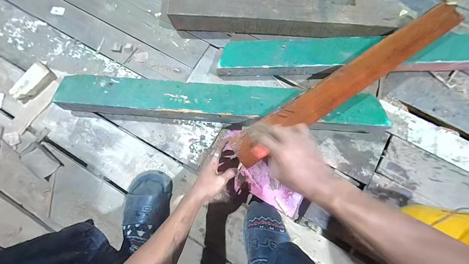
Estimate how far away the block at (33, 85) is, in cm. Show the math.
Opposite edges: (16, 99), (48, 68)
True span ≈ 14.5 cm
Apparent span = √((48 − 16)² + (99 − 68)²) = 45 px
Focal length ≈ 200 px
Distance from the camera = focal length × true span / apparent span = 200 × 14.5 / 45 = 64.4 cm
